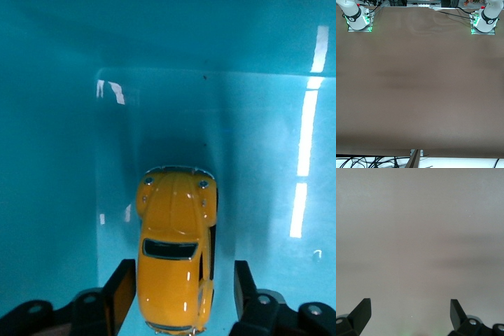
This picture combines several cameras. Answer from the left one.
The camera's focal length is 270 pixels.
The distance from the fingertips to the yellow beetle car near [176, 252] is 0.045 meters.
